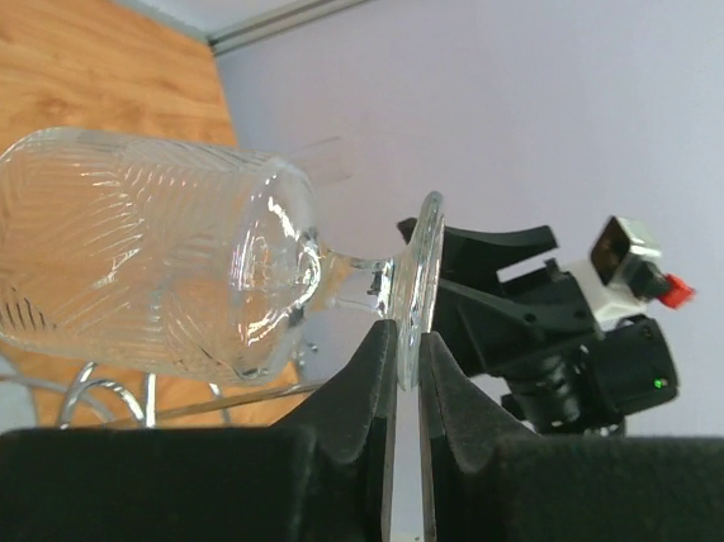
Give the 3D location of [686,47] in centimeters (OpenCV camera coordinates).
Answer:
(47.3, -32.6, 75.0)

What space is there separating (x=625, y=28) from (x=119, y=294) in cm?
85.8

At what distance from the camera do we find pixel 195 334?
13.8 cm

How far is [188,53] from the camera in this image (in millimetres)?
819

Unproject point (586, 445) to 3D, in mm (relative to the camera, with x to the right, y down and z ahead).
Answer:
(14, 11, 32)

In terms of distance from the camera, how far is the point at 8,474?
0.03 meters

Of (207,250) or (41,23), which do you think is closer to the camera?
(207,250)

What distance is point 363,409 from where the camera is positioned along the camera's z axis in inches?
3.42

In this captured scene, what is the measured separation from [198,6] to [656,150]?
0.71m

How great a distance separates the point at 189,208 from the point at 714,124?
2.812ft

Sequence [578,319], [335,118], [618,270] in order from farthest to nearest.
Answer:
[335,118], [618,270], [578,319]

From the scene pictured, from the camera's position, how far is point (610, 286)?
36.7cm

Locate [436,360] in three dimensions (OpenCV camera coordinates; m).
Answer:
(0.016, 0.018, 0.112)

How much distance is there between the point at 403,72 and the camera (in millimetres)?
880

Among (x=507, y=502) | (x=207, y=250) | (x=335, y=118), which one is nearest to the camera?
(x=507, y=502)

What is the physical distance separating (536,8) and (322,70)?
13.91 inches

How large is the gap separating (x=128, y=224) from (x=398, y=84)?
81.2cm

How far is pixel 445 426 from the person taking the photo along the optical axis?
7.9cm

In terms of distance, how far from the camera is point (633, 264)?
0.35 m

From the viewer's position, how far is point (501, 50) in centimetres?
82.9

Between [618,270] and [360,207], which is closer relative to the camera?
[618,270]

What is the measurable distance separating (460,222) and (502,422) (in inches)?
32.67

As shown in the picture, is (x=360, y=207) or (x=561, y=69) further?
(x=360, y=207)
